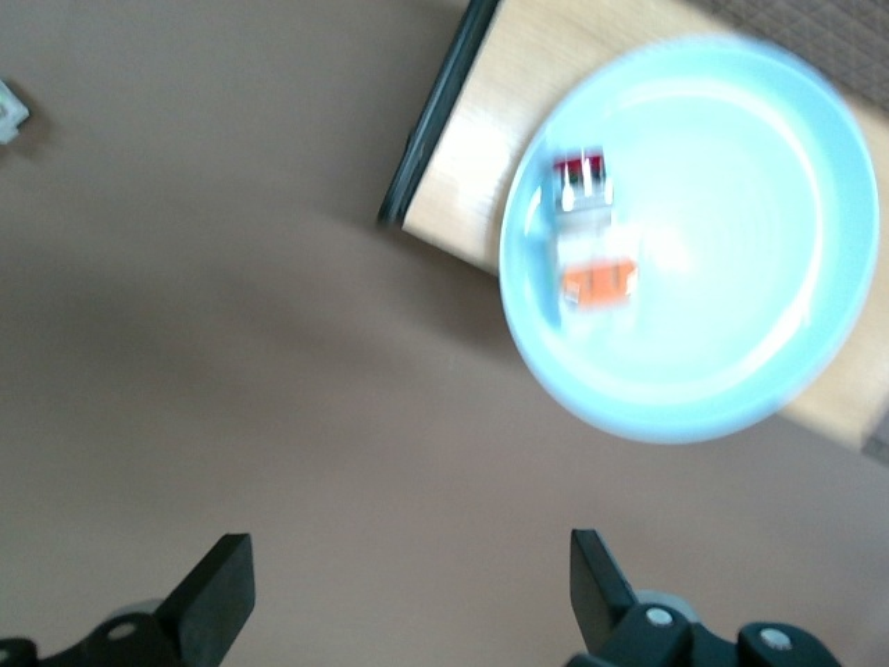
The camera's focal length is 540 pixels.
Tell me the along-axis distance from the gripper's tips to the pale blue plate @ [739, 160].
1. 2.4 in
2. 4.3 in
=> 2
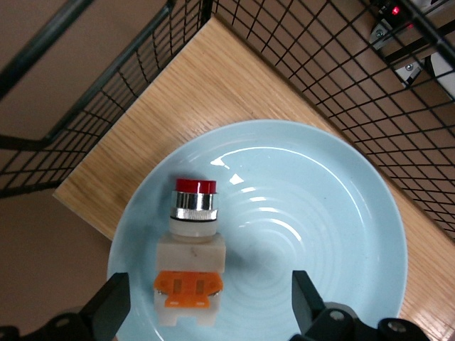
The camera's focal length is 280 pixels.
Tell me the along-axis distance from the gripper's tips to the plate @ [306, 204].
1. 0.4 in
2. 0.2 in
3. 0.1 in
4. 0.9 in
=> 4
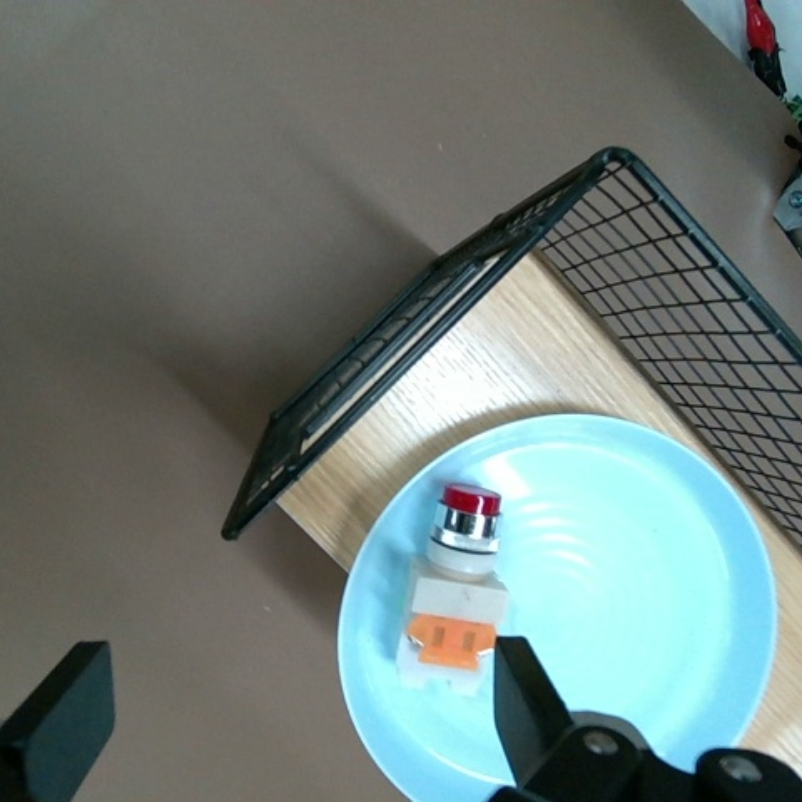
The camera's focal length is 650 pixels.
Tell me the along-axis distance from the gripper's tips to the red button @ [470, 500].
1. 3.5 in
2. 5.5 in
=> 1
